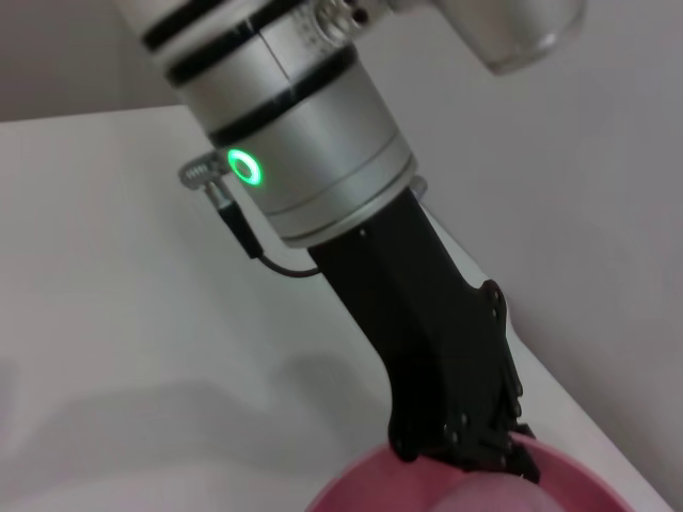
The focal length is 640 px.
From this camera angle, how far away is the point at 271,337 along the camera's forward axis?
49.5 cm

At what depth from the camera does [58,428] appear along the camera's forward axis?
1.346ft

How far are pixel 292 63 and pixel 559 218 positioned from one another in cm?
31.7

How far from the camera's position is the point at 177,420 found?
1.407 feet

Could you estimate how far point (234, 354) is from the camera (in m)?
0.478

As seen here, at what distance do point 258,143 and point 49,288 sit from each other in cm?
31.6

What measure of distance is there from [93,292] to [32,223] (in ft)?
0.319

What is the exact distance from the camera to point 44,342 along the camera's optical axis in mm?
456

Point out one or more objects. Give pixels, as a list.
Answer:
- peach [493,499]

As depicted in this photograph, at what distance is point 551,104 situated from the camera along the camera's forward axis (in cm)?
47.9

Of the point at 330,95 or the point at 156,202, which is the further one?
the point at 156,202

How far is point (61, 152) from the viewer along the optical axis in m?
0.620

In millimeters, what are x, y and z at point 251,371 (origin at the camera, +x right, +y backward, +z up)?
(-71, -469, -83)

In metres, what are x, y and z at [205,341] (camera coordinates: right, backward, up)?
(-0.107, -0.481, -0.063)

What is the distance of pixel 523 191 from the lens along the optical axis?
52.4 centimetres

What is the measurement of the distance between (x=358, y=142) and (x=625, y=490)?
33.9cm

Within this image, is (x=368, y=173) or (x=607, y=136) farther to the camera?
(x=607, y=136)

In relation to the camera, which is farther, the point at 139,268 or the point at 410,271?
the point at 139,268
